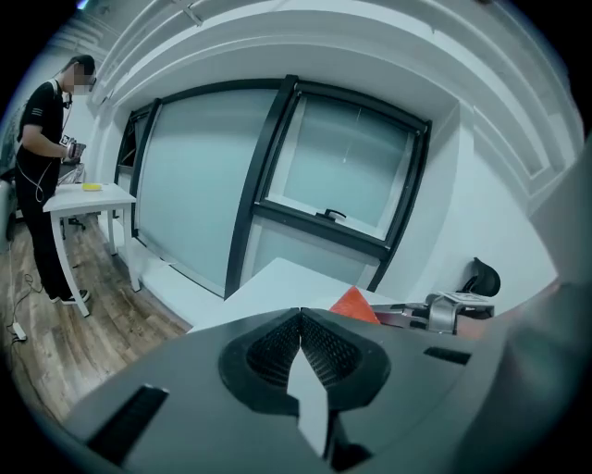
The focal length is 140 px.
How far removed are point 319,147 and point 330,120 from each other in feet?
0.62

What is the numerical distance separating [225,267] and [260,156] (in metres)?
0.83

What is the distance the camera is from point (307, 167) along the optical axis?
29.79 inches

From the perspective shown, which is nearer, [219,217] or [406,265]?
[406,265]

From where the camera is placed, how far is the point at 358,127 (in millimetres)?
649

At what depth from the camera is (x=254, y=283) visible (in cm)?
37.2

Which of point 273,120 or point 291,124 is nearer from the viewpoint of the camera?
point 273,120

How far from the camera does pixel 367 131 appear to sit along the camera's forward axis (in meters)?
0.65

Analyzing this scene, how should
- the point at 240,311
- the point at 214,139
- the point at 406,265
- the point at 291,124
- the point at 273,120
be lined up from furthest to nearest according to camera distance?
the point at 214,139
the point at 291,124
the point at 273,120
the point at 406,265
the point at 240,311

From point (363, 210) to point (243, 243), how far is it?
0.76m

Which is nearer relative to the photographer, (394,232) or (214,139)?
(394,232)

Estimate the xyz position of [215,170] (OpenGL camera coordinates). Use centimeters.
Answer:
(-58.6, 47.6, -84.7)

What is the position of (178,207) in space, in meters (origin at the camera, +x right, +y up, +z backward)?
(-1.036, 0.261, -0.975)

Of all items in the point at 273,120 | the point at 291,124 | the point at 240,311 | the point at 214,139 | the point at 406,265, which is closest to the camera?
the point at 240,311

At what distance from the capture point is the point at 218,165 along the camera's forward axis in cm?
83.4

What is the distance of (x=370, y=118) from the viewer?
2.036ft

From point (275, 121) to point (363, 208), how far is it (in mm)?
702

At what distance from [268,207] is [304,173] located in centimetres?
29.0

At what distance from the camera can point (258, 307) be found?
29.3 cm

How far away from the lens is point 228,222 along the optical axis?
912 millimetres

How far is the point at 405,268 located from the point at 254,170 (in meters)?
0.93

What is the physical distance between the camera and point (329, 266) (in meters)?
0.86

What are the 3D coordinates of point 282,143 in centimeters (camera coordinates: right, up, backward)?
(-9.1, 56.2, -73.0)
